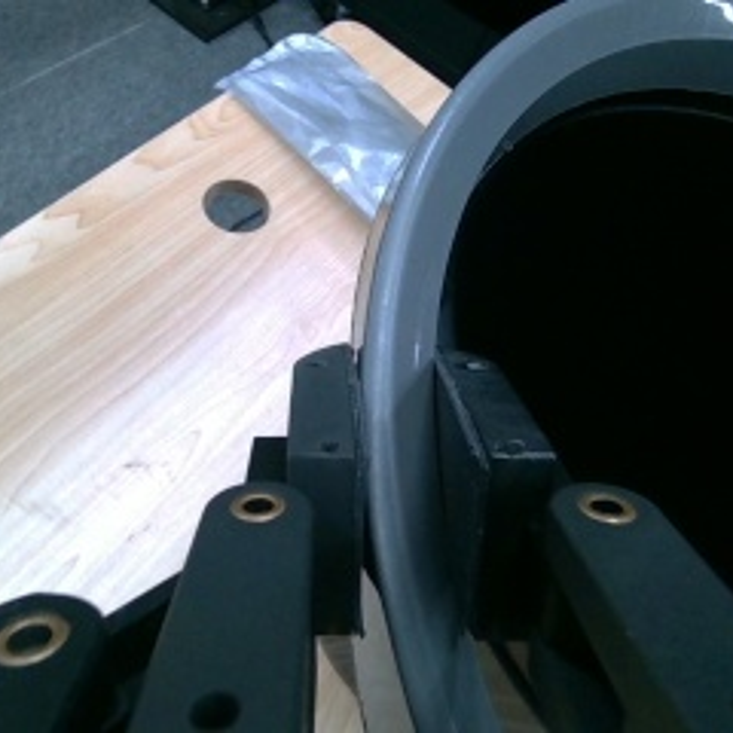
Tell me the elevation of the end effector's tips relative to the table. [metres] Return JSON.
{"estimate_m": 0.289}
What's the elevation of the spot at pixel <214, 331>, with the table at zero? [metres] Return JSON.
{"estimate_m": 0.000}
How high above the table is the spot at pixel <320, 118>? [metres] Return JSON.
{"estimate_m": 0.030}
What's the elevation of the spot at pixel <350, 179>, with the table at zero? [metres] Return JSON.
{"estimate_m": 0.026}
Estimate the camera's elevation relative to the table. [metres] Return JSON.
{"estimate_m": 0.389}
